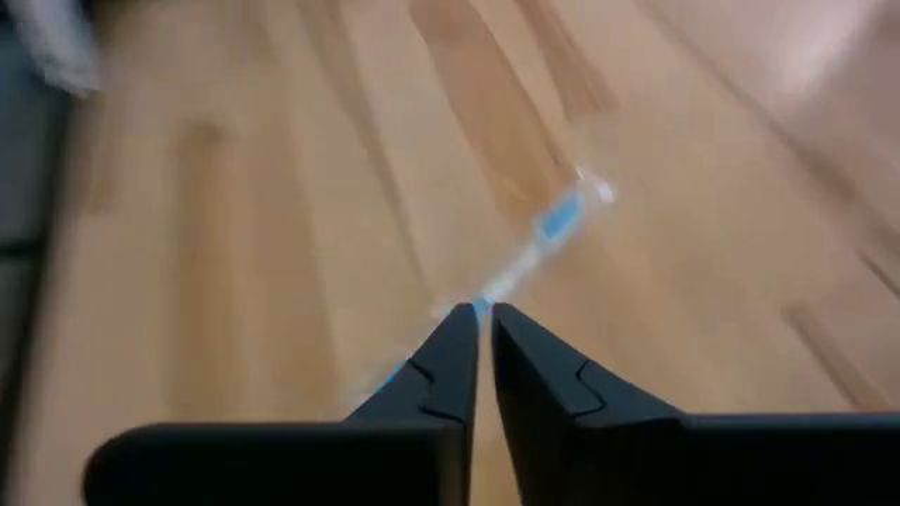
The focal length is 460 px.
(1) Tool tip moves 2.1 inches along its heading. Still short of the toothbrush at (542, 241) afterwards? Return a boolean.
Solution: True
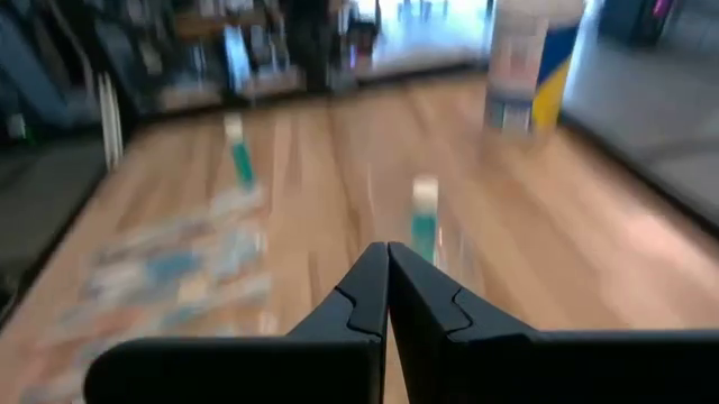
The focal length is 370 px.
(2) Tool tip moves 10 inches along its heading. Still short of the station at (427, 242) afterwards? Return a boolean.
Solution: False
